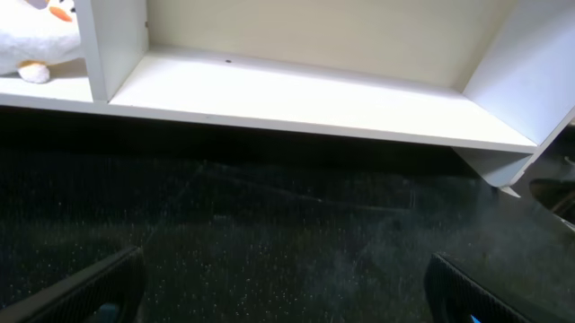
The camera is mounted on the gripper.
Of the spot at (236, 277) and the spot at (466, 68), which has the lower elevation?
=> the spot at (236, 277)
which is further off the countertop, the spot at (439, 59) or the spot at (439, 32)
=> the spot at (439, 32)
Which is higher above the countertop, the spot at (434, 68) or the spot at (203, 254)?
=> the spot at (434, 68)
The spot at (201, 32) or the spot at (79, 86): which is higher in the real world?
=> the spot at (201, 32)
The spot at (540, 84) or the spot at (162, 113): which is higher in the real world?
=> the spot at (540, 84)
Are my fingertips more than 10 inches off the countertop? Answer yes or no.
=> no
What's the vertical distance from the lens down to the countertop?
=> 9.3 inches
